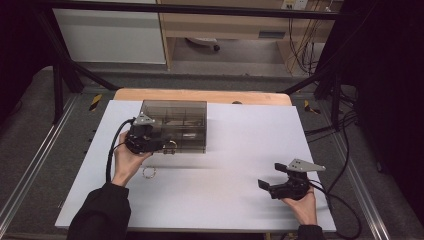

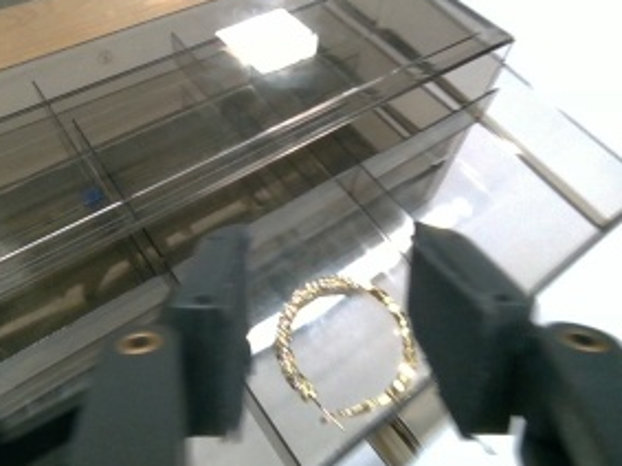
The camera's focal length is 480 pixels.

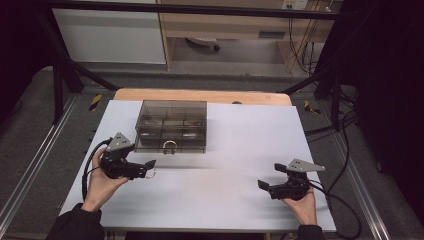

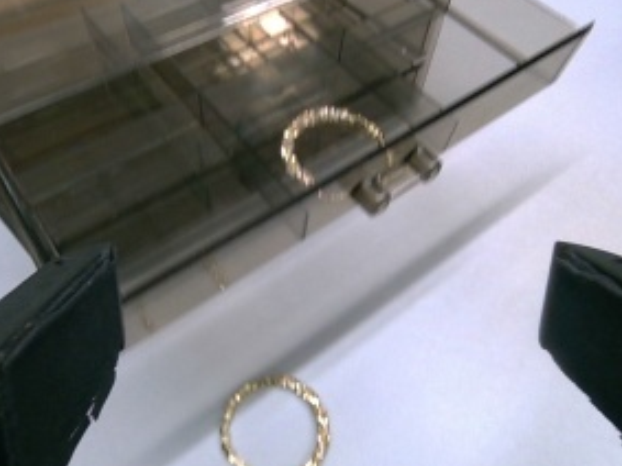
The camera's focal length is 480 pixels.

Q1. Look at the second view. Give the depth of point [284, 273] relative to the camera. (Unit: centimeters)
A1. 22.3

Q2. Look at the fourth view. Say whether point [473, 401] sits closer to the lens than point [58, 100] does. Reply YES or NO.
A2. NO

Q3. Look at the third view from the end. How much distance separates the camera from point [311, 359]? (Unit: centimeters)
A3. 21.5

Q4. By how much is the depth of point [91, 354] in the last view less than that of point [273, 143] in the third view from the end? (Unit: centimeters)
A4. 6.9

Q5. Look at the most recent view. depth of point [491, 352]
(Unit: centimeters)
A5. 22.2

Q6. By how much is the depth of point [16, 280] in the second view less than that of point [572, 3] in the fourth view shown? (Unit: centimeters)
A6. 28.0

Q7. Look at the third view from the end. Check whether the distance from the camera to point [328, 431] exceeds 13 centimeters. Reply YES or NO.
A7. YES

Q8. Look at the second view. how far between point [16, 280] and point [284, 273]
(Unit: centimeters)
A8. 12.6

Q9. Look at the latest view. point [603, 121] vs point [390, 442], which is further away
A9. point [603, 121]

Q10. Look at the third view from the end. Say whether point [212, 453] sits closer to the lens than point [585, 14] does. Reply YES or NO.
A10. YES

